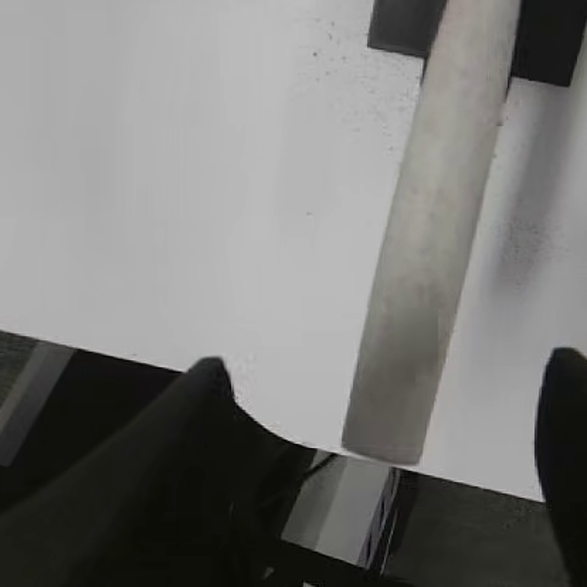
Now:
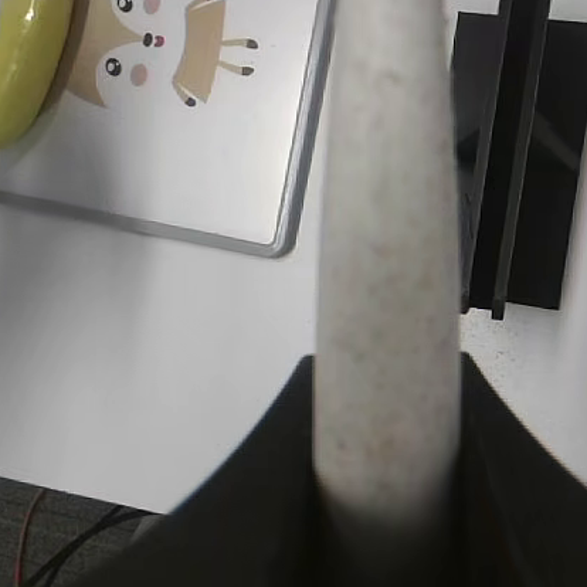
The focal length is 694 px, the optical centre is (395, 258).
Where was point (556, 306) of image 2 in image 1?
[567, 84]
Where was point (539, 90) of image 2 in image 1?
out of view
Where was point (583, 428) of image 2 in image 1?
[578, 250]
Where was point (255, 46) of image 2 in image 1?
out of view
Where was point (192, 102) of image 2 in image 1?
out of view
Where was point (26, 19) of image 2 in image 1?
out of view
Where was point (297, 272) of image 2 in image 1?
[180, 12]
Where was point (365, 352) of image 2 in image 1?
moved
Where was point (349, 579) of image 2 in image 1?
moved
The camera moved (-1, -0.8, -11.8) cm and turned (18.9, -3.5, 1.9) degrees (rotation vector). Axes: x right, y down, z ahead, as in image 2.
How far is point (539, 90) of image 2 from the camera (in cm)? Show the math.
Match in image 1: out of view, so can't triangulate
Depth: about 38.5 cm
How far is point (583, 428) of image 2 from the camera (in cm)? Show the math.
Match in image 1: (578, 250)
Lens distortion: small
Without the rotation = (578, 250) rotated by (-18.9, 3.5, -1.9) degrees = (639, 481)
Disparity in x = 639 - 583 = 56 px
Pixels from centre = 639 - 395 = 244 px
Depth = (focal length * move right - pixels from centre * move ahead) / disparity = (694 * (-1) - 244 * (-11.8)) / 56 = (-694 - (-2879.2)) / 56 = 2185.2 / 56 = 39.0 cm
